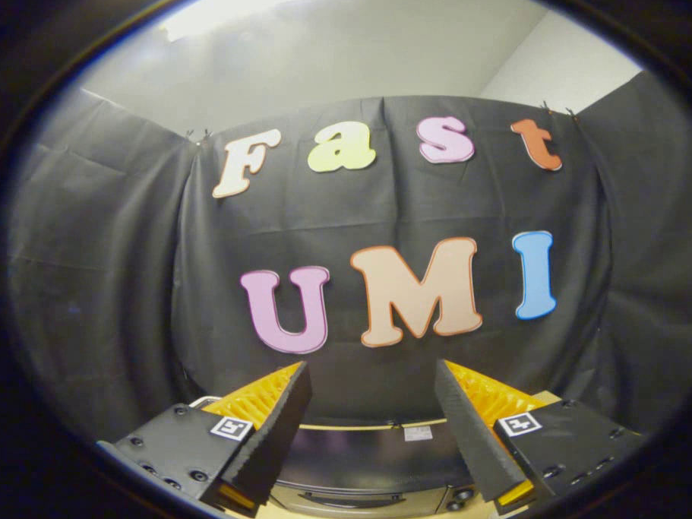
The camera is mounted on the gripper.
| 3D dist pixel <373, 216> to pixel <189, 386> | 1027 mm |
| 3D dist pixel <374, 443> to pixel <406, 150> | 968 mm |
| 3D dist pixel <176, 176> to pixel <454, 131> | 1161 mm |
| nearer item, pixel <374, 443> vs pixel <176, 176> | Pixel <374, 443> |
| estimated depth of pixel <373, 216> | 720 mm |
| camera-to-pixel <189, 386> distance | 730 mm |
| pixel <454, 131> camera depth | 734 mm |
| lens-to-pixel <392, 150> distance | 757 mm |
